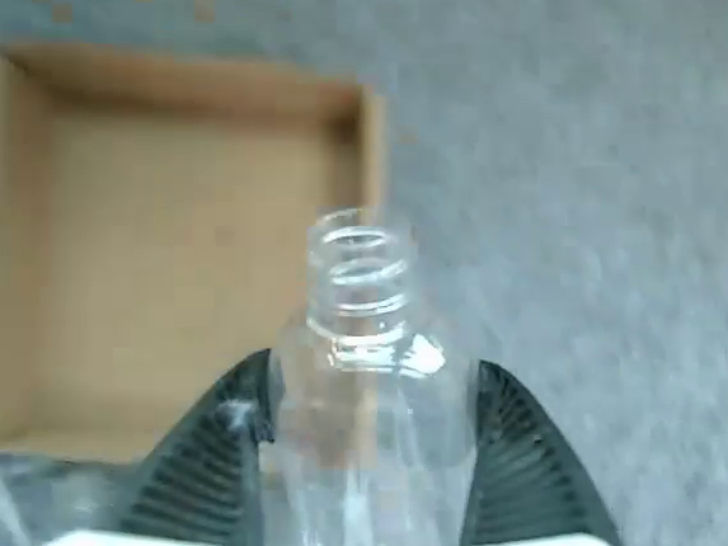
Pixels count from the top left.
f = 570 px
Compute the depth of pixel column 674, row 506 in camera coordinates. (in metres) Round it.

0.28 m, roughly.

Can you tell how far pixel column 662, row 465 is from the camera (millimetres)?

Close to 276 mm.

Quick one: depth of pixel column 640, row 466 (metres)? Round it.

That's 0.28 m.

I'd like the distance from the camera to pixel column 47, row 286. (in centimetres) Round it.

The camera is 26 cm from pixel column 47, row 286.

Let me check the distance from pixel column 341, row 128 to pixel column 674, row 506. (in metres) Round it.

I'd say 0.24 m.

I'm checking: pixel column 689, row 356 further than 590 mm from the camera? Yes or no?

no

